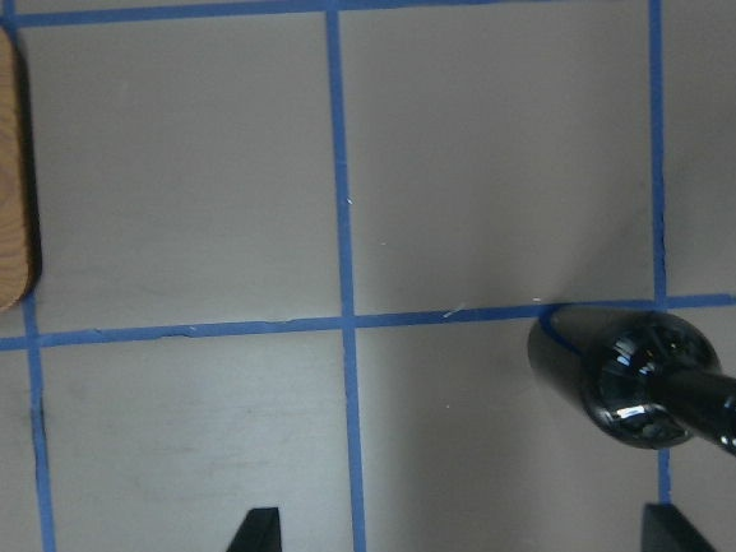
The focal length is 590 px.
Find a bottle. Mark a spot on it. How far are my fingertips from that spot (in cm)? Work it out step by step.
Where the fingertips would meet: at (457, 519), depth ≈ 16.0 cm
Bottle: at (642, 369), depth ≈ 28.9 cm
Ahead = object depth - fingertip depth = 28.9 - 16.0 = 12.9 cm
Right of the fingertips ≈ 10.0 cm
Down from the fingertips ≈ -2.7 cm
Distance = √(ahead² + right² + down²) = √(12.9² + 10.0² + (-2.7)²) = 16.5 cm
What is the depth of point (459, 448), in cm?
46.0
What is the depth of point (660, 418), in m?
0.287
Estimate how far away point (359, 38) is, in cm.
44.2
